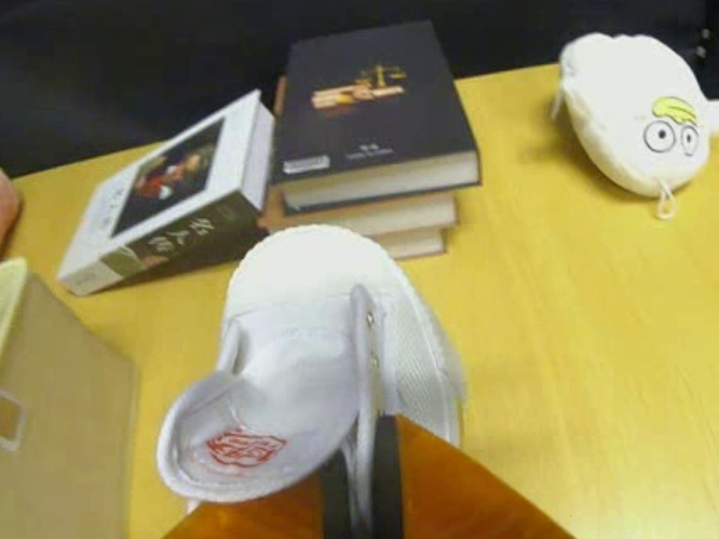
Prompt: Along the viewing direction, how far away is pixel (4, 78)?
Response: 27.1 inches

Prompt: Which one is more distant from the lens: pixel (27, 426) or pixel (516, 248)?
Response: pixel (516, 248)

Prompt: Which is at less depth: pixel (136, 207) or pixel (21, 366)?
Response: pixel (21, 366)

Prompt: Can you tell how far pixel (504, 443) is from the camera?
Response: 14.8 inches

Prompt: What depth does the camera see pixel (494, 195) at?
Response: 21.7 inches

